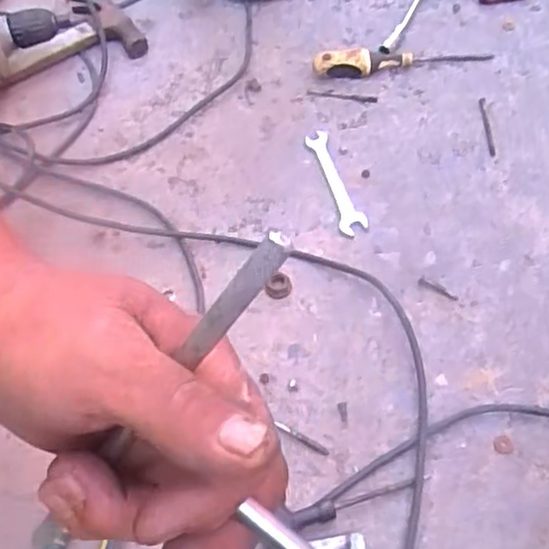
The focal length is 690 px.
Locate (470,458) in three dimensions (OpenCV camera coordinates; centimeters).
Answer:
(16.1, 15.1, 57.5)

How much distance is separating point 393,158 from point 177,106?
0.268 meters

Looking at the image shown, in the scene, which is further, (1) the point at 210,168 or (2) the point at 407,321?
(1) the point at 210,168

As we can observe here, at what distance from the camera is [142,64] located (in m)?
0.863

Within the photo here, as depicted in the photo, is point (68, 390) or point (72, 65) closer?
point (68, 390)

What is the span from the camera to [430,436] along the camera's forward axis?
22.94 inches

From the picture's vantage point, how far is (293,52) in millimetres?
863

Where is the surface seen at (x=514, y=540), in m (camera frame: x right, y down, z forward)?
(0.186, 0.206, 0.542)

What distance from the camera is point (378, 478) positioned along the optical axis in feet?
1.852

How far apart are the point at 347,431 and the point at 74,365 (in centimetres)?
42.0

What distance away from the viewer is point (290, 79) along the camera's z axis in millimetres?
839

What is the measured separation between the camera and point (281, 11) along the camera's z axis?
91.3 cm

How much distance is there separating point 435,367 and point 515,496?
0.123m

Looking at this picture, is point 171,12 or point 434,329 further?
point 171,12

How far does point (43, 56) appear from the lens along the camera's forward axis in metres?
0.835

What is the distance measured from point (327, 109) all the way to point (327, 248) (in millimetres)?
201

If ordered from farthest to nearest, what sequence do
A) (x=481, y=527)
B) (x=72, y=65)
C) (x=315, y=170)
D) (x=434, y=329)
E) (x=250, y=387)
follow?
(x=72, y=65)
(x=315, y=170)
(x=434, y=329)
(x=481, y=527)
(x=250, y=387)

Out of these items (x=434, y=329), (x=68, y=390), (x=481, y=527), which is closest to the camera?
(x=68, y=390)

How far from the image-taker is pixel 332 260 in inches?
27.22

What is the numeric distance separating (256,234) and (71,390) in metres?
0.518

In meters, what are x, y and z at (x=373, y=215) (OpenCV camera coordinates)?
(0.103, -0.061, 0.717)

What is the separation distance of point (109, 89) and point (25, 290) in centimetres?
66.0

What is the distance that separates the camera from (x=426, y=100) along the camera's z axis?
81.0cm
